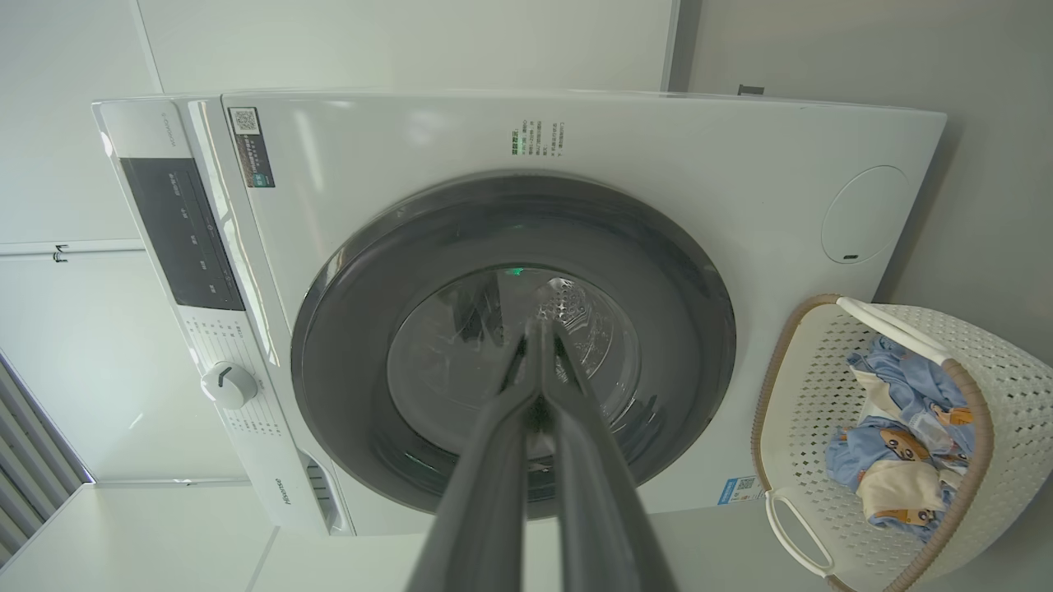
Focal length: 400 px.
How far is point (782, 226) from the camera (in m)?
0.409
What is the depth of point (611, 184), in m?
0.376
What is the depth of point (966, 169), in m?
0.383
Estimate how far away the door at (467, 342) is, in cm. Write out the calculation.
Actual size ≈ 43.4 cm
Endpoints: (291, 365), (731, 308)
Size in pixels = √((731 − 291)² + (365 − 308)²) = 444 px
Depth = focal length × actual size ÷ size in pixels = 400 × 43.4 ÷ 444 = 39.1 cm
